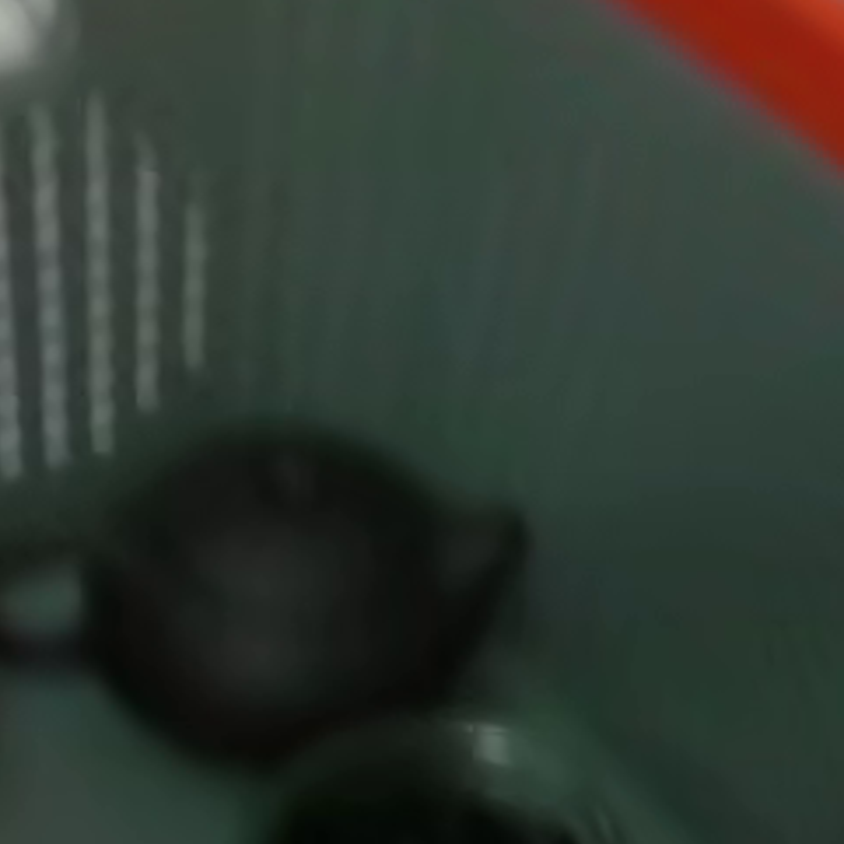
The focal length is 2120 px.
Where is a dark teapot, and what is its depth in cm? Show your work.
Pixel: (285, 590)
Opposite edges: (167, 733), (304, 429)
Apparent span = √((304 − 167)² + (733 − 429)²) = 333 px
Physical span ≈ 6.7 cm
Distance = focal length × physical span / apparent span = 2120 × 6.7 / 333 = 42.7 cm
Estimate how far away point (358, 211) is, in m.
0.413
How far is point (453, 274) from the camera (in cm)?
41.4
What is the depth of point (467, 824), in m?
0.404
